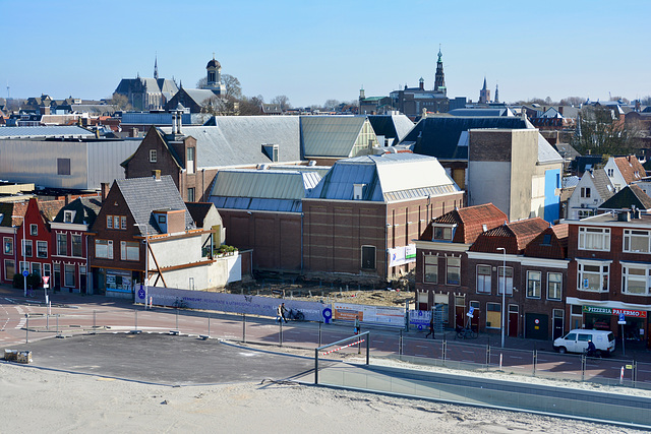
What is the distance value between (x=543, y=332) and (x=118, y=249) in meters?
34.9

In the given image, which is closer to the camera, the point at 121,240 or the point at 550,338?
the point at 550,338

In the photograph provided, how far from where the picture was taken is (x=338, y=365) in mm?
51906

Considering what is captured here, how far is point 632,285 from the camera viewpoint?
55.5 m

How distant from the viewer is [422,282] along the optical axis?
2516 inches

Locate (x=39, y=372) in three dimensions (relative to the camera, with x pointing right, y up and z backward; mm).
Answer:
(-16152, -8779, -51219)

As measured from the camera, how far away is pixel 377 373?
49688mm

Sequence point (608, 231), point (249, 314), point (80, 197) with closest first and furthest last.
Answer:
point (608, 231)
point (249, 314)
point (80, 197)

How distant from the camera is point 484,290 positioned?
2397 inches

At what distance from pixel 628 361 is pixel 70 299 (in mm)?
43506

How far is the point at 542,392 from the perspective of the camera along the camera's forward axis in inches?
1810

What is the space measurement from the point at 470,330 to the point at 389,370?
399 inches

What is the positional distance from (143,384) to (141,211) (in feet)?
90.9

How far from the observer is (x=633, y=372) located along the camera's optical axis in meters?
48.1

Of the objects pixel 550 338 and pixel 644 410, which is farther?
pixel 550 338

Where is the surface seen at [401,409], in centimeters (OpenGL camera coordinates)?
(382, -970, -4581)

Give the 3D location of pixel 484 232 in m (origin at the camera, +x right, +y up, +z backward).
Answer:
(10.85, -1.04, -61.91)

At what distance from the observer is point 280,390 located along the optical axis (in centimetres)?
4791

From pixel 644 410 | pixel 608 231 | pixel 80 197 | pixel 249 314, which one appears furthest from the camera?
pixel 80 197

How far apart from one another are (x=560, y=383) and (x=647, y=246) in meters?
13.1

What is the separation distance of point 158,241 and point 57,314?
35.4 ft

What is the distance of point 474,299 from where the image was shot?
201ft

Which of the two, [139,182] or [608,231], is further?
[139,182]
